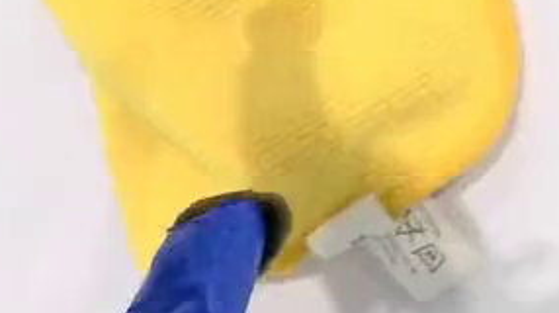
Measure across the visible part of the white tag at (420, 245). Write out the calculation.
Real size ~ 3.7 cm
Edge pixels: (341, 211), (474, 269)
Apparent size = sqrt((474 - 341)**2 + (269 - 211)**2) = 145 px
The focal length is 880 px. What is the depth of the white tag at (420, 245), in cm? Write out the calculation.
Depth = focal length * real size / apparent size = 880 * 3.7 / 145 = 22.5 cm
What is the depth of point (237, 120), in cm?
24.3
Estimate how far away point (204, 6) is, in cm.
24.4
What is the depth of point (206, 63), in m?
0.247
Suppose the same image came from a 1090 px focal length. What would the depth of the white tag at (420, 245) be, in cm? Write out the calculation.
Depth = focal length * real size / apparent size = 1090 * 3.7 / 145 = 27.8 cm
